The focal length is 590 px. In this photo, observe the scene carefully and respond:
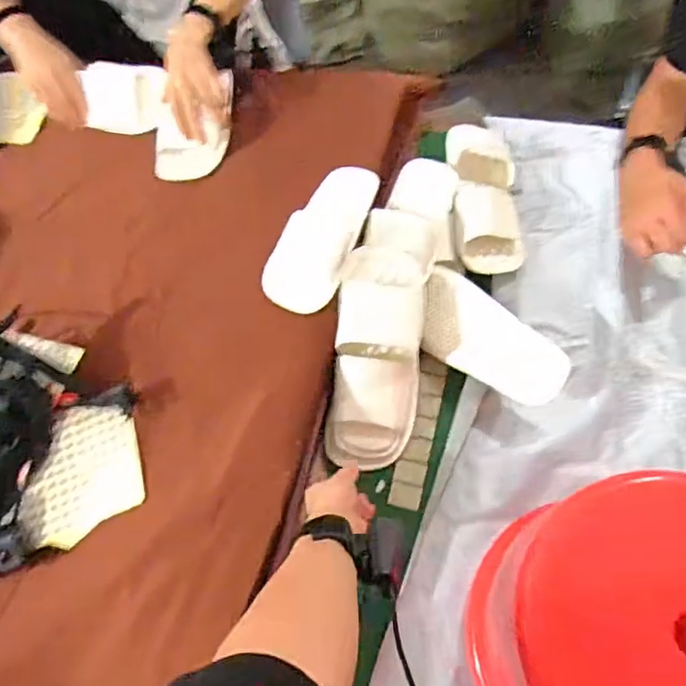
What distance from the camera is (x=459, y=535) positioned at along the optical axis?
726mm

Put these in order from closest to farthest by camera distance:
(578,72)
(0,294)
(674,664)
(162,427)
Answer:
(674,664), (162,427), (0,294), (578,72)

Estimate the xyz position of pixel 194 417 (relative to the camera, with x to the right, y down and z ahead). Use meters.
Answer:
(-0.184, 0.092, 0.737)

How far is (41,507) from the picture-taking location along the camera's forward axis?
0.70 meters

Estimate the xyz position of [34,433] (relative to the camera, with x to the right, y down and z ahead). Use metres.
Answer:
(-0.375, 0.110, 0.722)

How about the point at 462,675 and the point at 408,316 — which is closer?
the point at 462,675

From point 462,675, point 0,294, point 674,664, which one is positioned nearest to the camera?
point 674,664

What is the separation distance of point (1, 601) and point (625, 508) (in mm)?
661

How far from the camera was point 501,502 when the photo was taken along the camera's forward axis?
73.7 cm

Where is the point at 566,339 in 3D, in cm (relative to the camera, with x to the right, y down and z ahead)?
(31.3, -0.5, 83.2)

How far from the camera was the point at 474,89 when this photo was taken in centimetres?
204.2

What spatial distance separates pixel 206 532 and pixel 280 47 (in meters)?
1.09

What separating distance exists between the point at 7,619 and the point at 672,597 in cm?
67.0

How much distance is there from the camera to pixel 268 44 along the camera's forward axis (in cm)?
131.3

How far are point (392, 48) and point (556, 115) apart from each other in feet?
2.08

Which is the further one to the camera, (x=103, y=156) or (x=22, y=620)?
(x=103, y=156)

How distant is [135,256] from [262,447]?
1.262ft

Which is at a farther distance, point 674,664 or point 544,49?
point 544,49

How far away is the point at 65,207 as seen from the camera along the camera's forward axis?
0.95 m

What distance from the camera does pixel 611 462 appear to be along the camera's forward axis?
0.74m

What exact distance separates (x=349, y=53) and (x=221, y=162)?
4.767 feet

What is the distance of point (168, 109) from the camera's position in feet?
2.94

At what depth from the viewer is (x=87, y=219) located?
94.4cm
